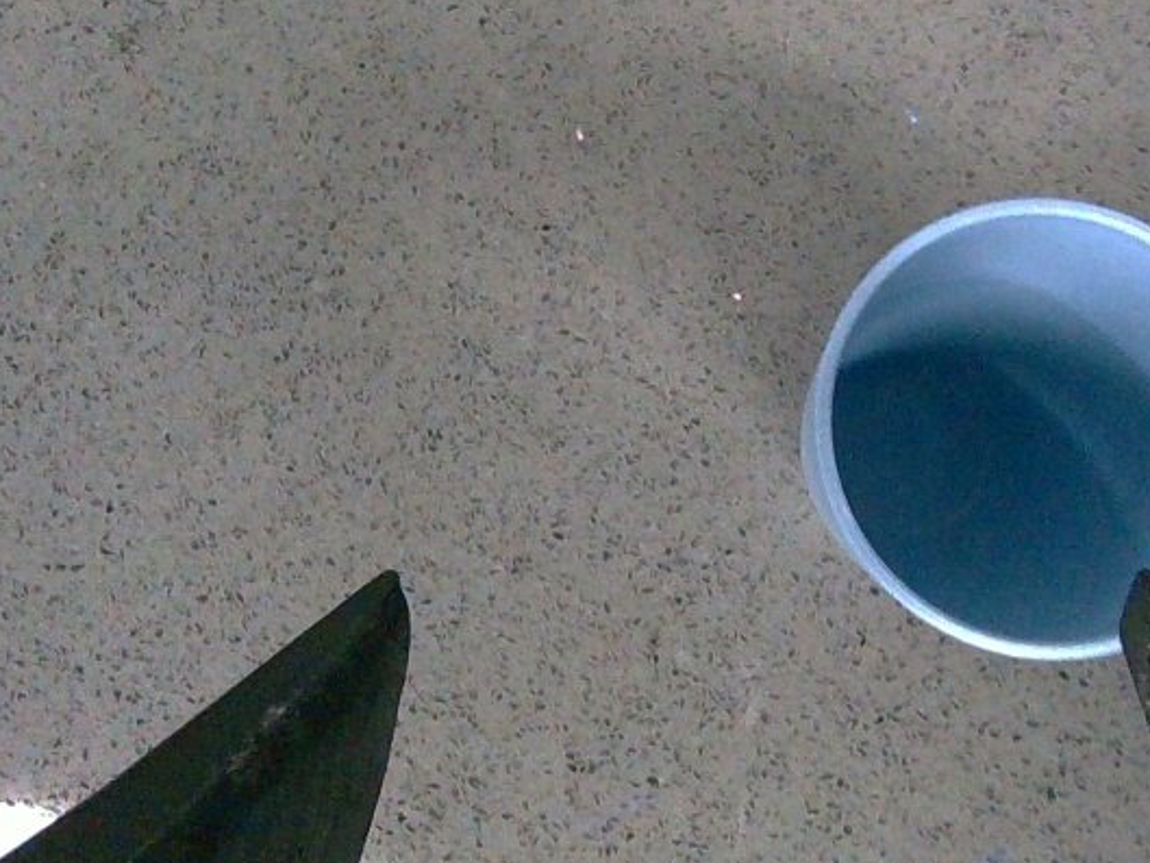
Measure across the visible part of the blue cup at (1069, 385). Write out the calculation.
True size ≈ 7.5 cm
Opposite edges: (946, 632), (1148, 227)
Size in the image = √((1148 - 946)² + (632 - 227)²) = 453 px
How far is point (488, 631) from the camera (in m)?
0.240
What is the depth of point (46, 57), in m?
0.270
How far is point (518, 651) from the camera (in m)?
0.239
